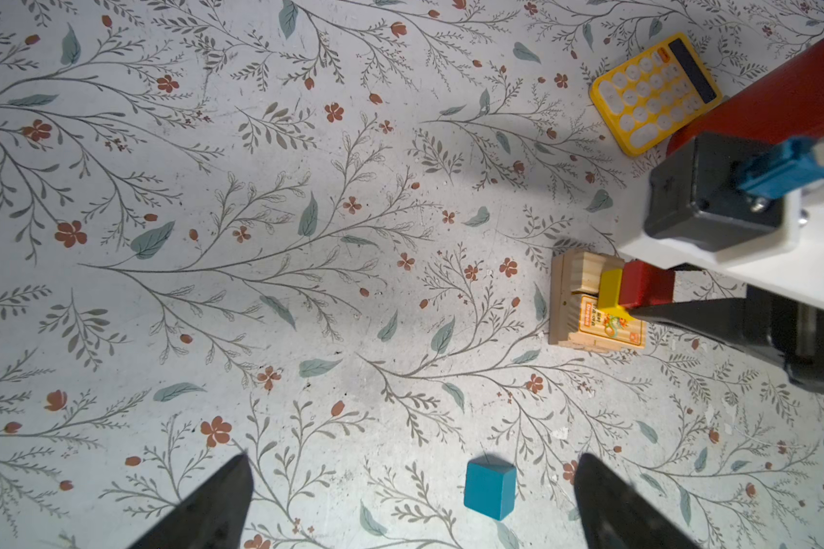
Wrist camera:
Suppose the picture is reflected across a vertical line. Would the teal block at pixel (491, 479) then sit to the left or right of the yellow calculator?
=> right
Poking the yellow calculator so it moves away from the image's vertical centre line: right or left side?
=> left
